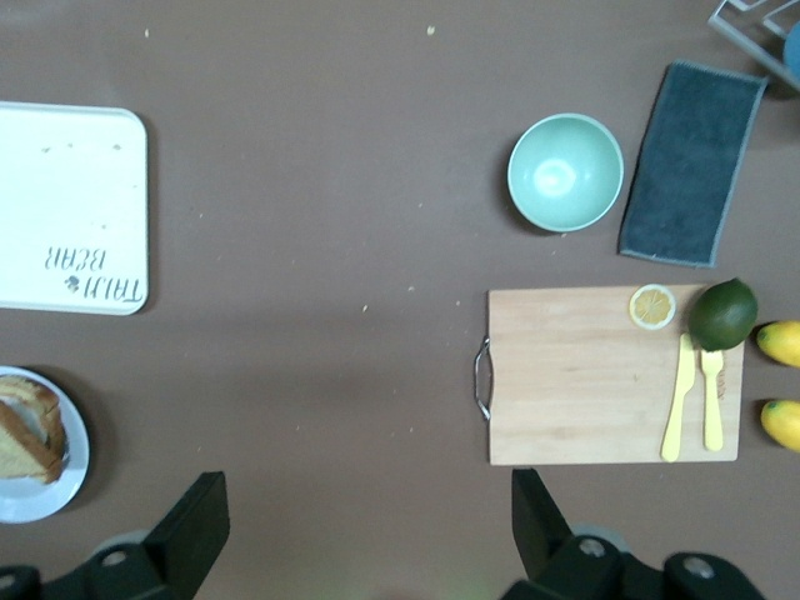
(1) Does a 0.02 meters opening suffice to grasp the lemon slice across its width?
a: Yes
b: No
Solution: b
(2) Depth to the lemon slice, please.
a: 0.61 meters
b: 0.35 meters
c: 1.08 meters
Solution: a
